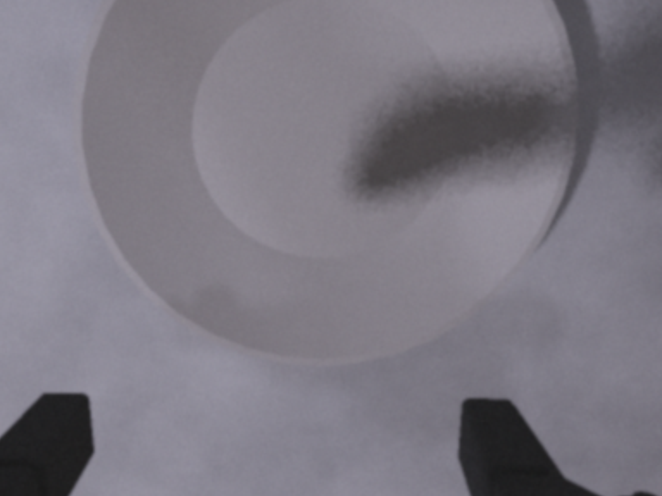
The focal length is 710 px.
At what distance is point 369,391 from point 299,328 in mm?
54

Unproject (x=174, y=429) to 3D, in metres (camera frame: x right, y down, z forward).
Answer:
(-0.067, 0.078, 0.300)

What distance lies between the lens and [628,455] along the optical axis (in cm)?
32.5

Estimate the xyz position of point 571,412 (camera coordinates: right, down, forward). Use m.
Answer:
(0.106, 0.073, 0.313)

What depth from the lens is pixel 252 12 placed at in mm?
235

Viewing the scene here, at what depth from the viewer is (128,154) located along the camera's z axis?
0.783 feet

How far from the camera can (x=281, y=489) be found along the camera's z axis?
31.7 centimetres

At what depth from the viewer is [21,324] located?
0.276 metres

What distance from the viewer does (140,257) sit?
0.811 feet

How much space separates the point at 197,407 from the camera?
0.975ft

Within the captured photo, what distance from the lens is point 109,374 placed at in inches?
11.33

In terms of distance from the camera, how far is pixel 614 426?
318 mm

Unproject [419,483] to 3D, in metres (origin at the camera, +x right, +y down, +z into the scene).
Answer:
(0.040, 0.108, 0.322)
